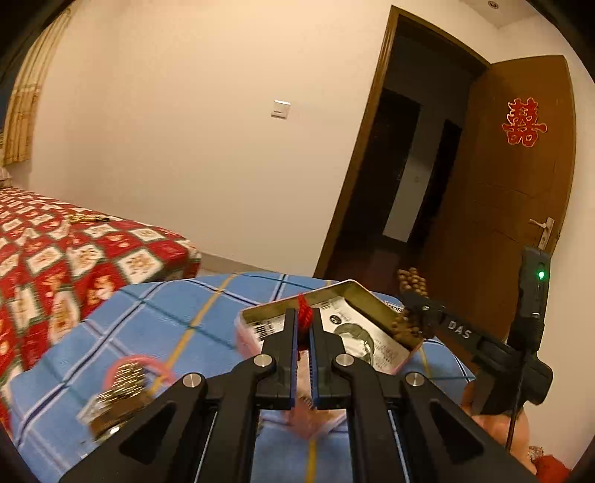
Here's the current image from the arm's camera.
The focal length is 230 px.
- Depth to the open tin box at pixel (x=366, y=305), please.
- About 1.1 feet
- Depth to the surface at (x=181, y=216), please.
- About 4.2 feet
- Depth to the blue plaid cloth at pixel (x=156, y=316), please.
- About 0.8 feet
